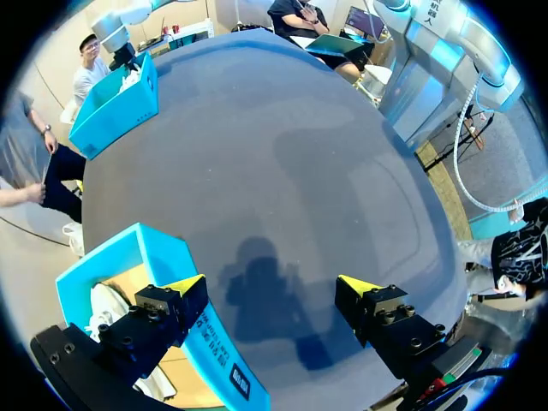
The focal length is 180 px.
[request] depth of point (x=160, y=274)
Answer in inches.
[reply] 6.8
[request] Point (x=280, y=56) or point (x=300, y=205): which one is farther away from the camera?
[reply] point (x=280, y=56)
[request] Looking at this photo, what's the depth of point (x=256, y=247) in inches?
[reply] 12.3
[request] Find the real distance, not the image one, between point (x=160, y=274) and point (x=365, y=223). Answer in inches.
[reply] 14.3
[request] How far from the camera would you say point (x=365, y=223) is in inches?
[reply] 13.3
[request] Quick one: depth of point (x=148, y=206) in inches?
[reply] 12.8
